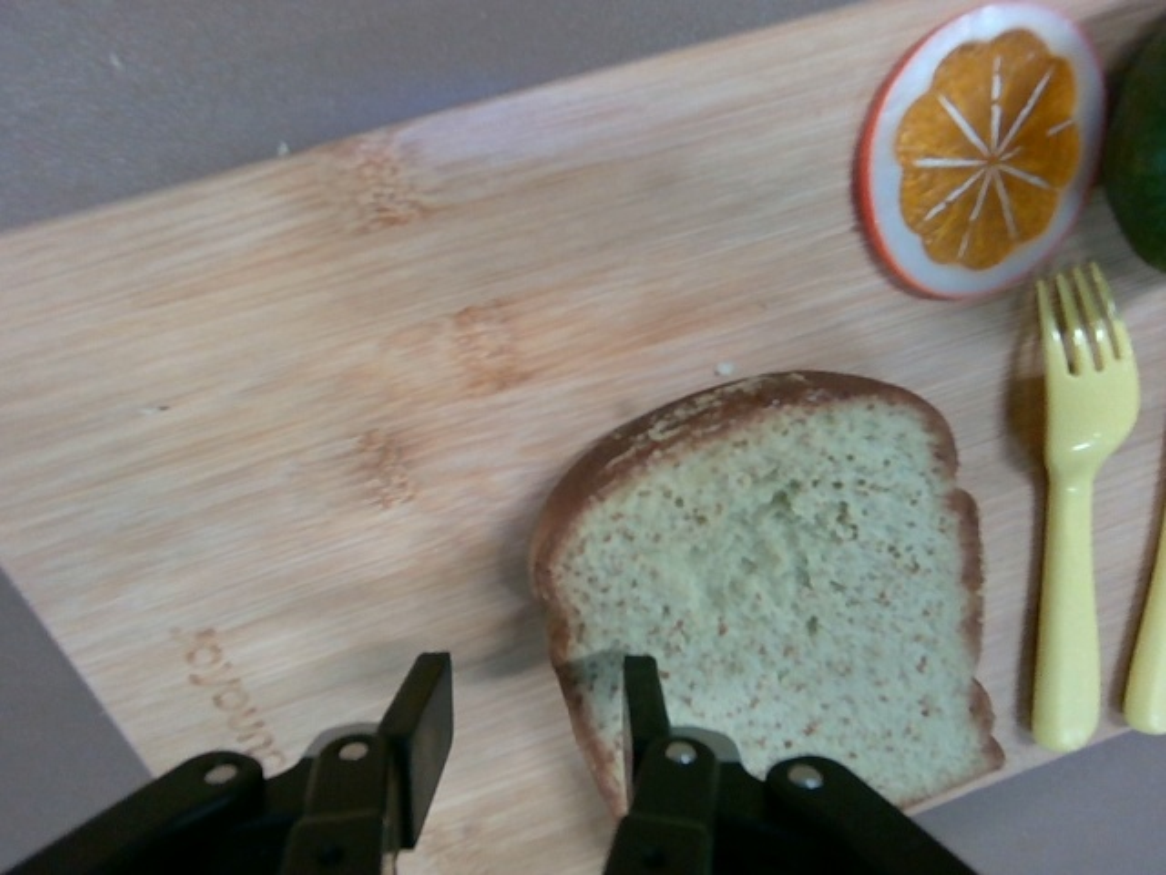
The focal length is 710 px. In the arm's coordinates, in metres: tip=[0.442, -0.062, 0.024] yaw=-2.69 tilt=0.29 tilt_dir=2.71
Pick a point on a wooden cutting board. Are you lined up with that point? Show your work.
Wooden cutting board: pixel (305, 381)
Spot straight below the gripper: (532, 657)
Error right in the image ≈ -0.044 m
Error up in the image ≈ 0.075 m
Image right, in the arm's axes = (cos(yaw), sin(yaw)) = (cos(-2.69), sin(-2.69)) = (-0.900, -0.436)
Image up, in the arm's axes = (-sin(yaw), cos(yaw)) = (0.436, -0.900)
Move = error right · image right + error up · image up = -0.044 · (-0.900, -0.436) + 0.075 · (0.436, -0.900) = (0.072, -0.048) m
Target = tip + move = (0.442, -0.062) + (0.072, -0.048) = (0.514, -0.110) m
Distance to move = √(0.072² + (-0.048)²) = 0.087 m
Lined up (within 0.02 m)? 0.087 ≥ 0.02, so no
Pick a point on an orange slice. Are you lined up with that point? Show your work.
Orange slice: pixel (981, 137)
Spot straight below the gripper: (532, 657)
Error right in the image ≈ 0.099 m
Error up in the image ≈ 0.121 m
Image right, in the arm's axes = (cos(yaw), sin(yaw)) = (cos(-2.69), sin(-2.69)) = (-0.900, -0.436)
Image up, in the arm's axes = (-sin(yaw), cos(yaw)) = (0.436, -0.900)
Move = error right · image right + error up · image up = 0.099 · (-0.900, -0.436) + 0.121 · (0.436, -0.900) = (-0.036, -0.152) m
Target = tip + move = (0.442, -0.062) + (-0.036, -0.152) = (0.406, -0.214) m
Distance to move = √((-0.036)² + (-0.152)²) = 0.156 m
Lined up (within 0.02 m)? 0.156 ≥ 0.02, so no
